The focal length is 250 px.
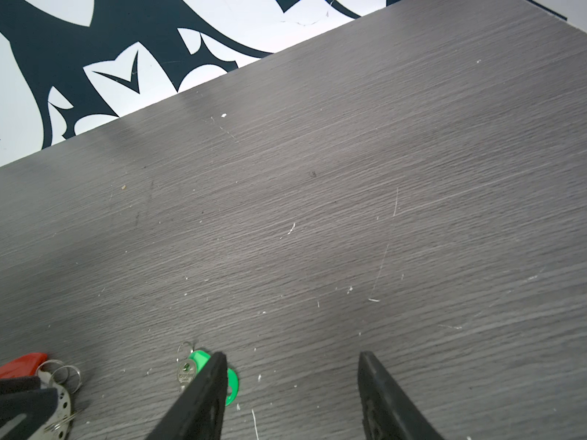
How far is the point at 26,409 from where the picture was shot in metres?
0.153

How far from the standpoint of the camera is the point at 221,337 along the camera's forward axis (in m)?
0.193

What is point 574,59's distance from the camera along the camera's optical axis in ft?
0.791

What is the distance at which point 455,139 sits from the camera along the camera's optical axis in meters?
0.229

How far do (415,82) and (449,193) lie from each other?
0.490ft

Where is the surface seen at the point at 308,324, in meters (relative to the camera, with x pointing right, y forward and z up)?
(0.011, 0.181, -0.073)

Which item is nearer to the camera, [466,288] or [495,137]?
[466,288]

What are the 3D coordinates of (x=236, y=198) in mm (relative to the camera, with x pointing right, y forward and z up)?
(-62, 264, 22)

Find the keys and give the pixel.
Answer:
[188, 369]

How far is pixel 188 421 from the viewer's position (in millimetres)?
63

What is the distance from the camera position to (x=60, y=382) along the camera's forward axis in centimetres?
21.0

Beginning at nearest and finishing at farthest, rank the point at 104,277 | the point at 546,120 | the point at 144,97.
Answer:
the point at 546,120
the point at 104,277
the point at 144,97

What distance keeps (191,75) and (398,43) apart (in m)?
0.338

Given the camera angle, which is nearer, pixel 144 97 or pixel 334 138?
pixel 334 138

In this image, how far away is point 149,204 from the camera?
0.296 meters

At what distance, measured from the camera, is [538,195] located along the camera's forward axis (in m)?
0.185

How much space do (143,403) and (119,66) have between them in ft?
1.534

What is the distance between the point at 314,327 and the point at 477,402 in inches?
3.95
